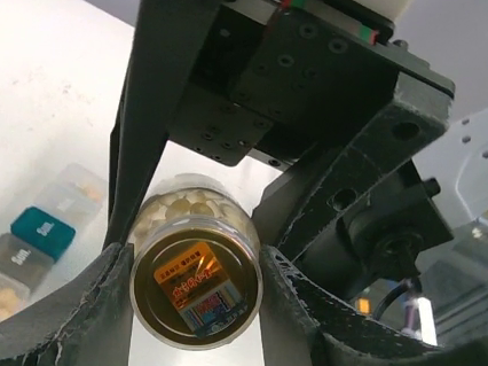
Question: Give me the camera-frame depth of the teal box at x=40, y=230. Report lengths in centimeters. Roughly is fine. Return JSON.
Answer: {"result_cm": 31}

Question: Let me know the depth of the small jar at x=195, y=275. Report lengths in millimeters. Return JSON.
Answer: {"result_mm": 133}

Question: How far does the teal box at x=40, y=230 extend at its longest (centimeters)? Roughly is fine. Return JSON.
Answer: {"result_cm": 4}

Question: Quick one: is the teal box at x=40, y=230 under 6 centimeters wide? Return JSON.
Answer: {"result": true}

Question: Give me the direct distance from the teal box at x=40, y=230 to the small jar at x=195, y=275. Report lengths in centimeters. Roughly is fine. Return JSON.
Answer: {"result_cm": 21}

